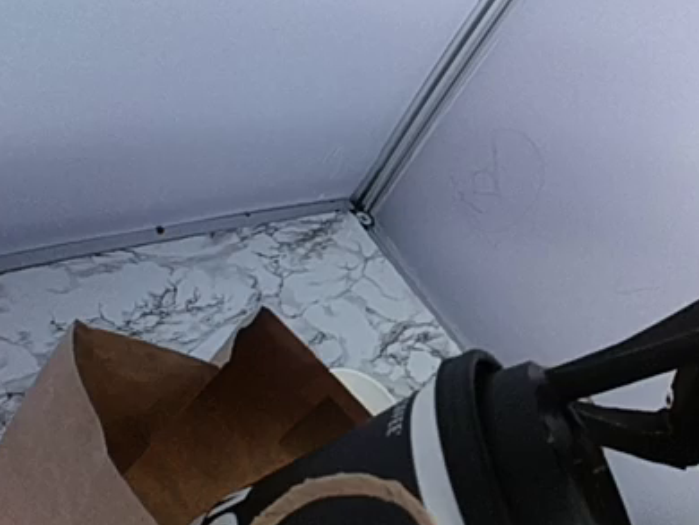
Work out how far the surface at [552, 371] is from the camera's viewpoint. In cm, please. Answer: ~17.1 cm
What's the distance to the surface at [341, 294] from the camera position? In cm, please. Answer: ~76.4 cm
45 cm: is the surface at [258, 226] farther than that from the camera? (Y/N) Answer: Y
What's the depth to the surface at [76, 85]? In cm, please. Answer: ~49.9 cm
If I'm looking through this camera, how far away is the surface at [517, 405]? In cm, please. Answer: ~13.8 cm
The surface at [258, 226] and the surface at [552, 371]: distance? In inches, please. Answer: ~25.3 in
